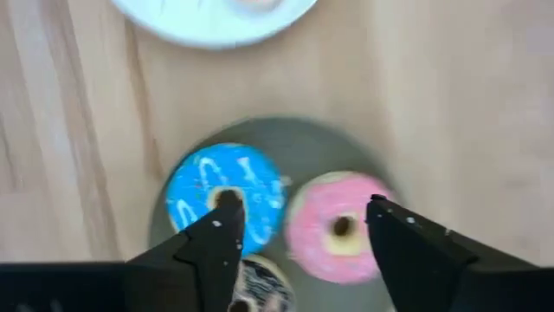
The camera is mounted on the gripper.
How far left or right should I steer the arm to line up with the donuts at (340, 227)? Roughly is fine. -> 3 cm to the right.
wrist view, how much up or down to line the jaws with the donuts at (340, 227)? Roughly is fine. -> 5 cm down.
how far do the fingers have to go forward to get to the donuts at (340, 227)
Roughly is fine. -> 6 cm.
